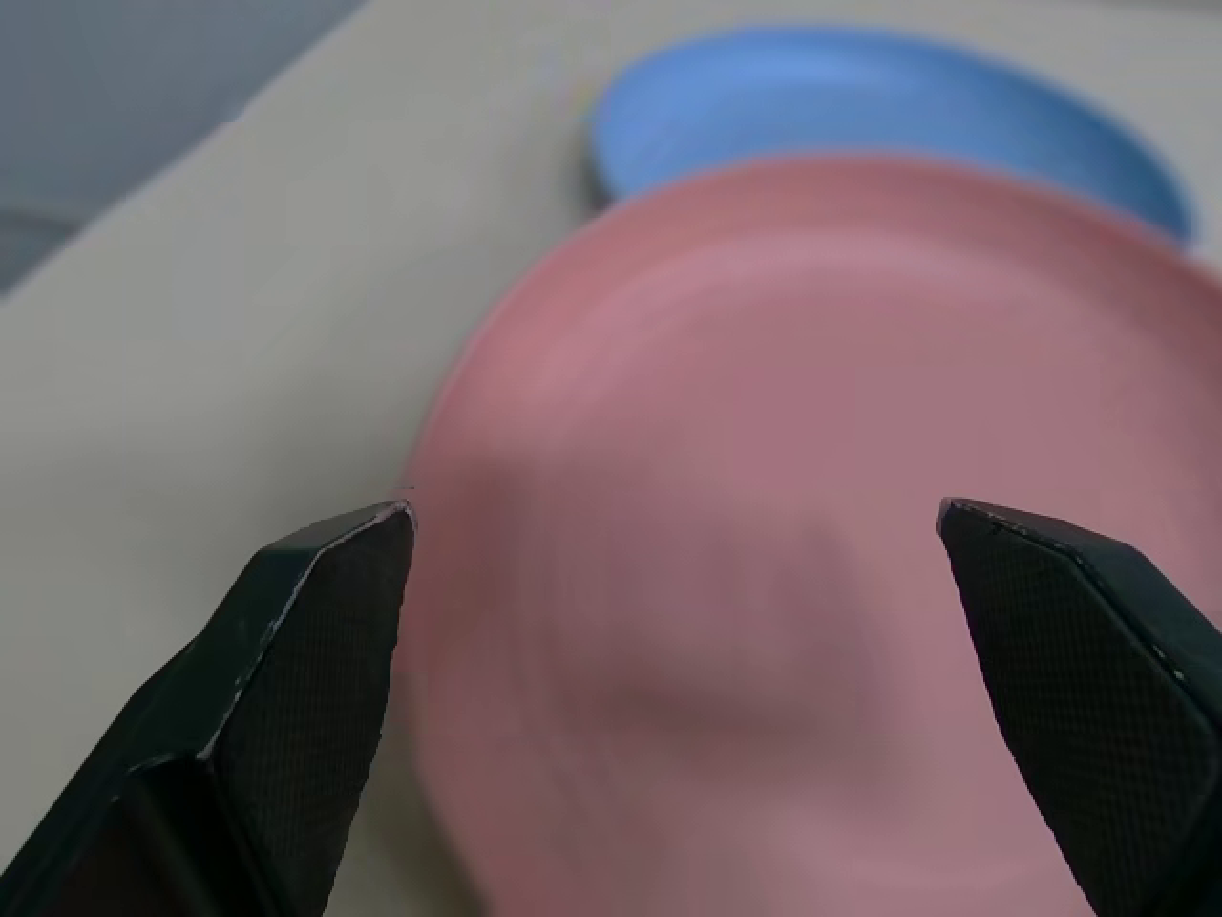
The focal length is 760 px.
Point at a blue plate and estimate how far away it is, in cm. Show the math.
Location: (732, 96)
Edge pixels: (600, 102), (1146, 145)
Apparent span = √((1146 − 600)² + (145 − 102)²) = 548 px
Physical span ≈ 18.6 cm
Depth = focal length × physical span ÷ apparent span = 760 × 18.6 ÷ 548 = 25.8 cm
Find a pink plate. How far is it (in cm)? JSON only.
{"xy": [694, 677], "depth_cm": 13.6}
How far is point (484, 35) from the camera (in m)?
0.321
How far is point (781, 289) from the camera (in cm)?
19.0
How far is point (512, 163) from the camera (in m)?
0.253
